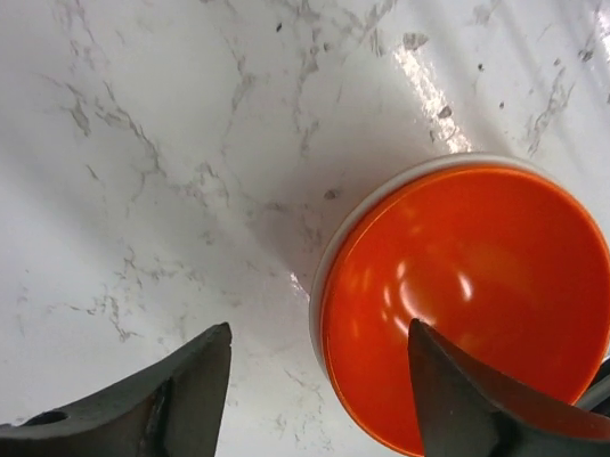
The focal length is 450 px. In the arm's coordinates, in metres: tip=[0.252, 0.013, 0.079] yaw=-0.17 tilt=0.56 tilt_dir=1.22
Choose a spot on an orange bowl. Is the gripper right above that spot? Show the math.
Orange bowl: at (480, 250)
Where the gripper would land: (303, 265)
Gap right in the picture: about 0.070 m
Gap up in the picture: about 0.016 m
Picture right, in the arm's axes = (cos(yaw), sin(yaw)) = (cos(-0.17), sin(-0.17)) = (0.986, -0.169)
Picture up, in the arm's axes = (-sin(yaw), cos(yaw)) = (0.169, 0.986)
Move = gap right * picture right + gap up * picture up = 0.070 * (0.986, -0.169) + 0.016 * (0.169, 0.986) = (0.072, 0.004) m
Target = tip + move = (0.252, 0.013) + (0.072, 0.004) = (0.324, 0.017) m
Length of the move = sqrt(0.072^2 + 0.004^2) = 0.072 m
Lined up (within 0.02 m)? 0.072 >= 0.02, so no
